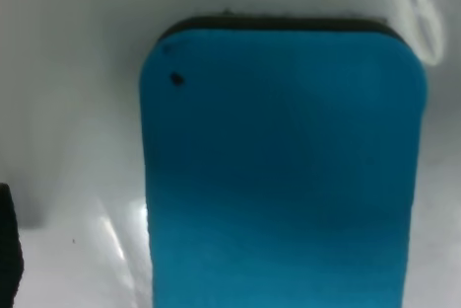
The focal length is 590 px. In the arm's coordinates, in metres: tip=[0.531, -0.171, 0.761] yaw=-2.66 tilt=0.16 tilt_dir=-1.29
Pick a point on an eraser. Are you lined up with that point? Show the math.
Eraser: pixel (279, 176)
Spot straight below the gripper: (275, 242)
Error right in the picture ≈ 0.000 m
Error up in the picture ≈ 0.018 m
Picture right, in the arm's axes = (cos(yaw), sin(yaw)) = (cos(-2.66), sin(-2.66)) = (-0.886, -0.463)
Picture up, in the arm's axes = (-sin(yaw), cos(yaw)) = (0.463, -0.886)
Move = error right × picture right + error up × picture up = 0.000 × (-0.886, -0.463) + 0.018 × (0.463, -0.886) = (0.008, -0.016) m
Goal = tip + move = (0.531, -0.171) + (0.008, -0.016) = (0.539, -0.187) m
Length of the move = √(0.008² + (-0.016)²) = 0.018 m
Lined up (within 0.02 m)? 0.018 < 0.02, so yes
